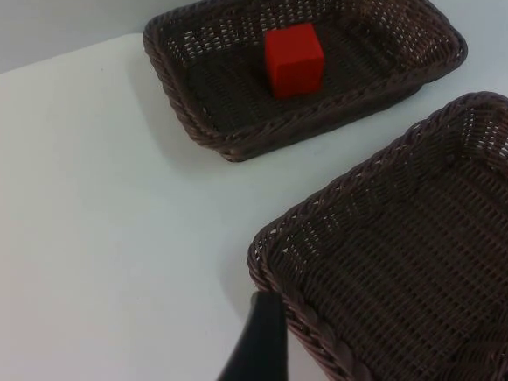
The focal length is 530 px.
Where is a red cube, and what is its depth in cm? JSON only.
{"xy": [295, 56], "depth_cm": 52.8}
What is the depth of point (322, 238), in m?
0.462
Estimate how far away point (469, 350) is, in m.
0.415
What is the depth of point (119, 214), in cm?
51.5
